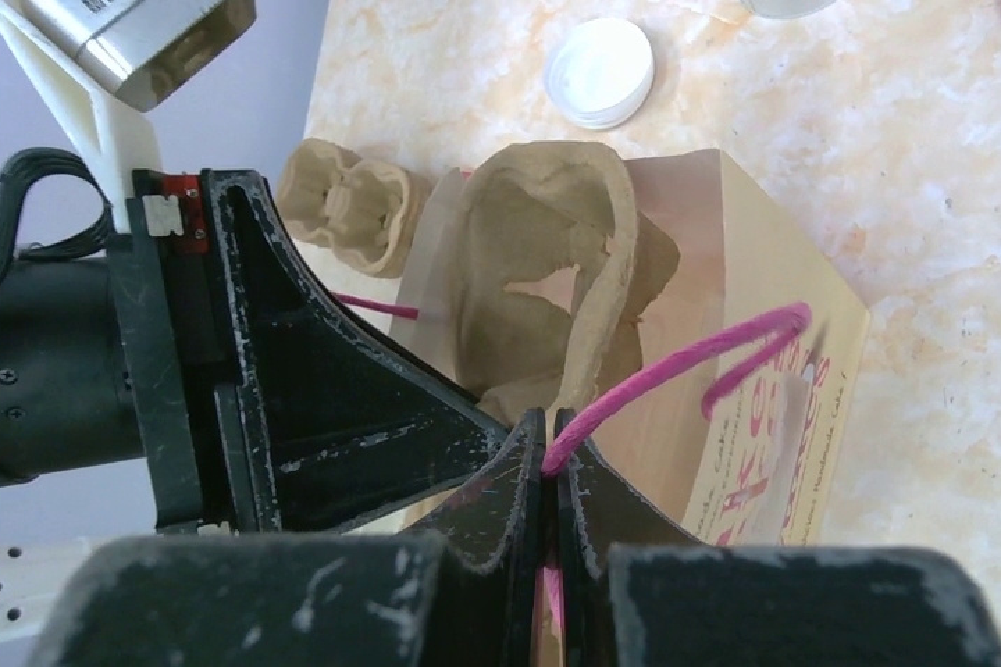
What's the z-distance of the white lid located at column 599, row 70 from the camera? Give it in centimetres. 51
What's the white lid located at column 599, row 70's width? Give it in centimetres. 9
